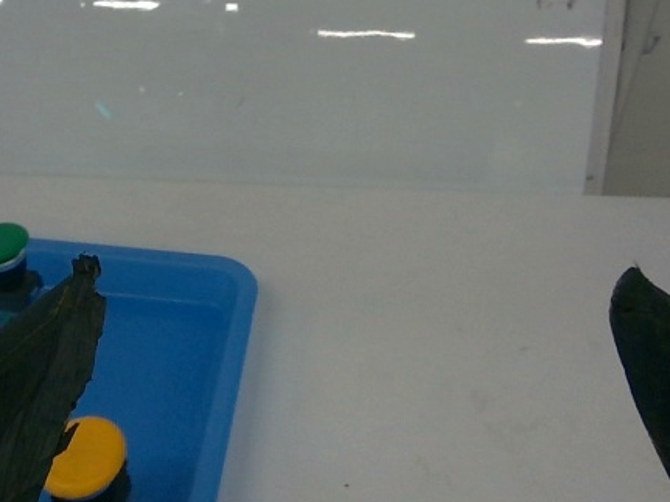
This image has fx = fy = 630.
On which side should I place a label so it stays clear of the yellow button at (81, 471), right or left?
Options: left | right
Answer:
right
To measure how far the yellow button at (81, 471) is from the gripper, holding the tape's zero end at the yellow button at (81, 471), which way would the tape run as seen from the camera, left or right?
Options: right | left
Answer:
right
